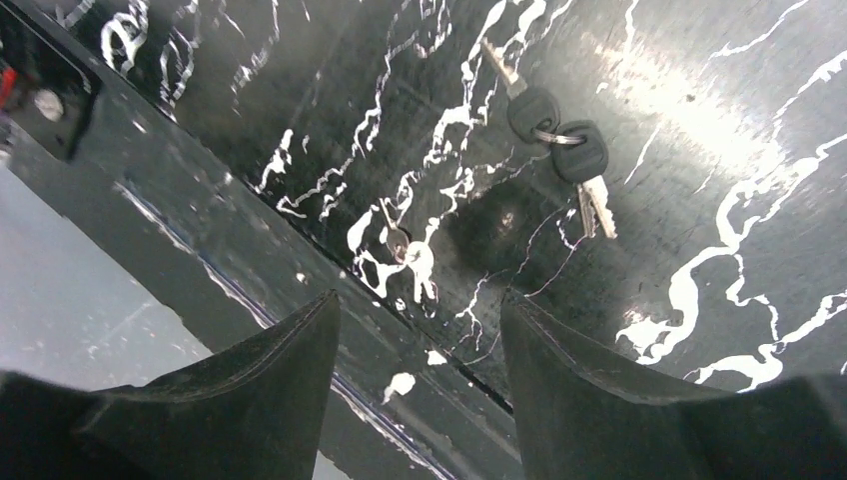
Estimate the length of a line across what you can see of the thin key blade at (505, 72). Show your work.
Actual span ≈ 3.2 cm
Opposite edges: (482, 37), (519, 93)
Apparent span = √((519 − 482)² + (93 − 37)²) = 67 px
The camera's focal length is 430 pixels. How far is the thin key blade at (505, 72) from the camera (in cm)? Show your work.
Depth = focal length × actual span ÷ apparent span = 430 × 3.2 ÷ 67 = 20.5 cm
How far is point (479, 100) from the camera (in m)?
0.210
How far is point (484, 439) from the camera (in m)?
0.254
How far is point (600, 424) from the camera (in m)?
0.065
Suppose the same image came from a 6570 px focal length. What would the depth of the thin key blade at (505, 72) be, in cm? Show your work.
Depth = focal length × actual span ÷ apparent span = 6570 × 3.2 ÷ 67 = 313.8 cm
